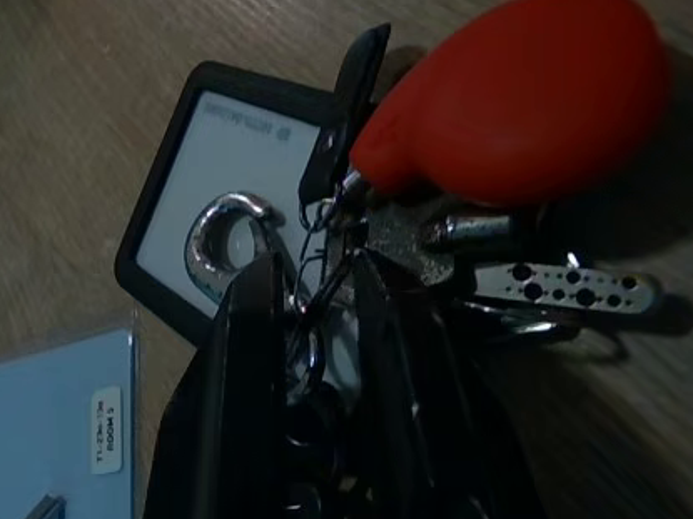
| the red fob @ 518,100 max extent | 48 mm. |
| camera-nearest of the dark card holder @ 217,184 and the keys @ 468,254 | The keys. |
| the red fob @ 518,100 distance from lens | 91 mm. |
